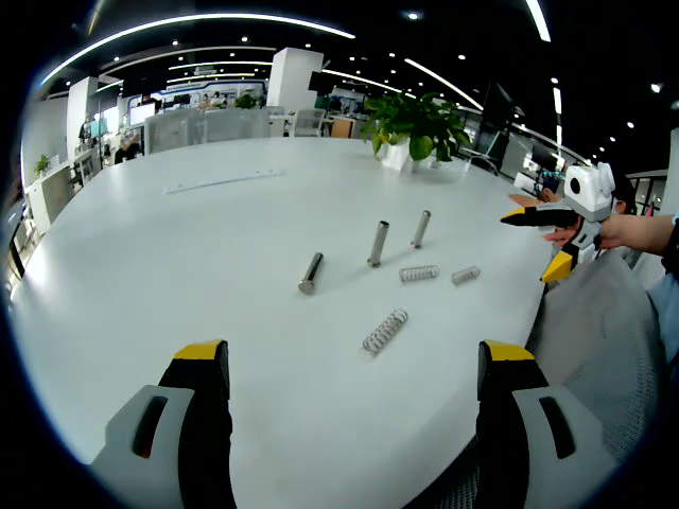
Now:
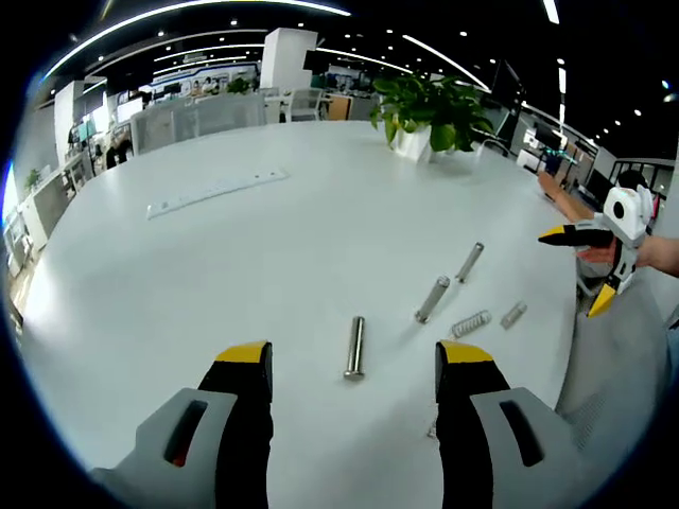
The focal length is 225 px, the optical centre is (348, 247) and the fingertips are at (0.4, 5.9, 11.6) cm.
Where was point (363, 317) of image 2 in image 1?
[322, 254]
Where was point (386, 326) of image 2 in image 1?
[341, 266]
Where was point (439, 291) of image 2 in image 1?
[382, 233]
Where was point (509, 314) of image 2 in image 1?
[460, 273]
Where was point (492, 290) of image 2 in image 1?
[446, 256]
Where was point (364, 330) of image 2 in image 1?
[322, 263]
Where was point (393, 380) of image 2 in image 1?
[339, 300]
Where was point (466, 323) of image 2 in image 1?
[413, 271]
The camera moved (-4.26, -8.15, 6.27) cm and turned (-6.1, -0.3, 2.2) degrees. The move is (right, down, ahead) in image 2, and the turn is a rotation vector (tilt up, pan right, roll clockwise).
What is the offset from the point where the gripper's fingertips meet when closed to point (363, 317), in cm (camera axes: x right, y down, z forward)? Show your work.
In image 1: (322, 254)
Lens distortion: small
With the camera's turn undone = (322, 254) rotated by (6.1, 0.3, -2.2) degrees = (323, 231)
Shift in y = 231 - 317 = -86 px
Pixels from centre = 231 - 247 = -16 px
Depth = (focal length * move down - pixels from centre * move ahead) / shift = (225 * (-8.15) - (-16) * 6.27) / (-86) = (-1833.75 - (-100.32)) / (-86) = -1733.43 / (-86) = 20.2 cm
Right of the camera: about 1.4 cm
Down from the camera: about 6.5 cm
From the fingertips = (right, down, depth) - fingertips = (1.4, 6.5, 20.2) - (0.4, 5.9, 11.6) = (1.0, 0.6, 8.6) cm
Would closing now pinch that exact spot? no
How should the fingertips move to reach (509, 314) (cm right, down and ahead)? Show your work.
In image 1: (460, 273)
Lens distortion: too large to triangulate
Depth by eye: about 21.0 cm
Right of the camera: about 19.3 cm
Down from the camera: about 8.0 cm
From the fingertips = (right, down, depth) - fingertips = (19.3, 8.0, 21.0) - (0.4, 5.9, 11.6) = (18.9, 2.1, 9.4) cm
Would closing now pinch that exact spot? no
